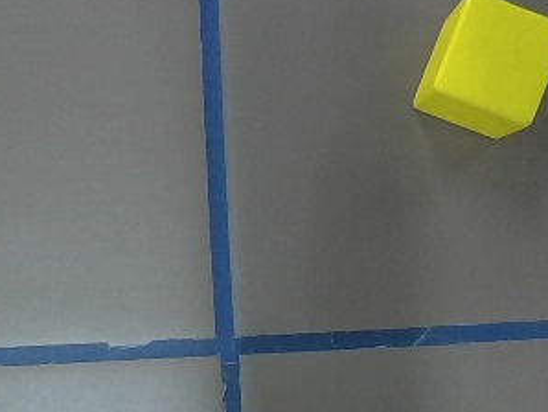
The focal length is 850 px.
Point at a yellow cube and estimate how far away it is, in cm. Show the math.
Pixel: (493, 61)
Endpoints: (466, 128), (514, 5)
Apparent size = √((514 − 466)² + (128 − 5)²) = 132 px
Actual size ≈ 6.1 cm
Depth = focal length × actual size / apparent size = 850 × 6.1 / 132 = 39.3 cm
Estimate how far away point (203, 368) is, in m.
0.454
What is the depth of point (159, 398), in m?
0.455
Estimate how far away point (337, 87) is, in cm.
44.4
